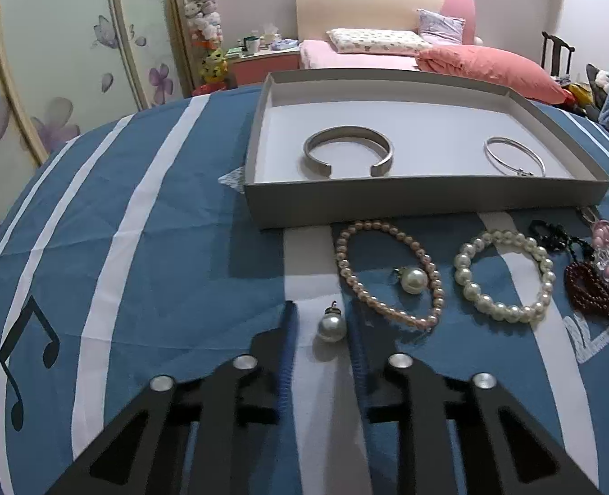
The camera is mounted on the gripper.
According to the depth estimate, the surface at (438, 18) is 54 inches from the camera.
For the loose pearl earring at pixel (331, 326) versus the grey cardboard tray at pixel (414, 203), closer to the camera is the loose pearl earring.
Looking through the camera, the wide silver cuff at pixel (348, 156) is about 8 inches away.
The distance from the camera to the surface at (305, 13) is 58 inches.
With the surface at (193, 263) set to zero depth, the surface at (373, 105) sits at 4 inches.
